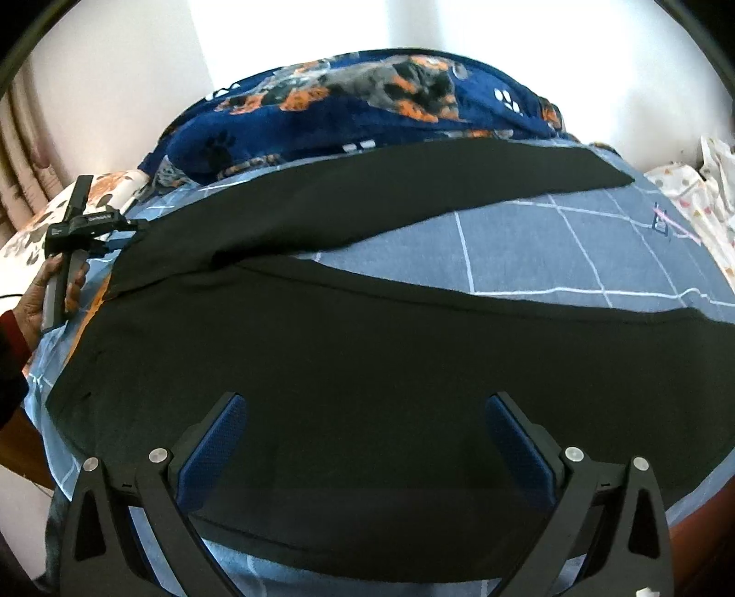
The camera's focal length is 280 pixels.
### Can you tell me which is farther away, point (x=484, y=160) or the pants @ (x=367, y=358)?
point (x=484, y=160)

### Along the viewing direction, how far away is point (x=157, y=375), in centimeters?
16.9

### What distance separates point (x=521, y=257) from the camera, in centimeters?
20.9

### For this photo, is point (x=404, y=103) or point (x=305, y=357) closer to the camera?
point (x=305, y=357)

